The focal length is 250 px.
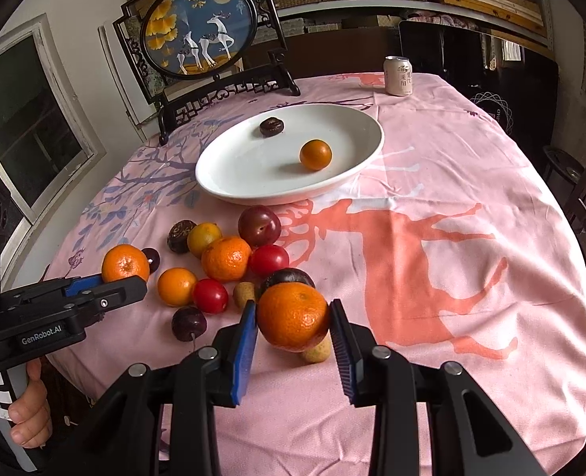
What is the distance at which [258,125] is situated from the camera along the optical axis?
391 mm

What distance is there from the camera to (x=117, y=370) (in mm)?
164

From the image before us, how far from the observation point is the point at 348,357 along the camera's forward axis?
0.245 feet

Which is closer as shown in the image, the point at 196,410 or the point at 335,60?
the point at 196,410

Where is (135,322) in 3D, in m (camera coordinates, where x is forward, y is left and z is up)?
(0.203, 0.163, -0.085)

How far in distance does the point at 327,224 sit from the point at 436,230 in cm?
10.5

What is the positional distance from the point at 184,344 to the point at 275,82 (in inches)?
26.32

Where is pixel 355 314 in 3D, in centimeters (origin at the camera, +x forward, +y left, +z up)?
(17.2, -4.6, -5.7)

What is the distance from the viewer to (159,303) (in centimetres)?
21.4

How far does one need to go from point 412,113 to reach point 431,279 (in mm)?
326

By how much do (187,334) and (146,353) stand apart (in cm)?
6.1

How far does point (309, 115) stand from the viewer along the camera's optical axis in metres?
0.377

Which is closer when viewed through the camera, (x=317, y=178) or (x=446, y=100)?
(x=317, y=178)

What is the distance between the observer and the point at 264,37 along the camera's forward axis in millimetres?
1006

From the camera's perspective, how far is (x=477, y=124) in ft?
0.979

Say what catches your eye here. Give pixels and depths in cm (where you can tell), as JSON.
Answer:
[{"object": "drink can", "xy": [398, 76], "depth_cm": 40.4}, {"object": "dark stand", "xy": [201, 37]}, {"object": "pink cloth", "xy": [458, 244], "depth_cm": 17.9}]

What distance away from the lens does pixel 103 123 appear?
101.0cm
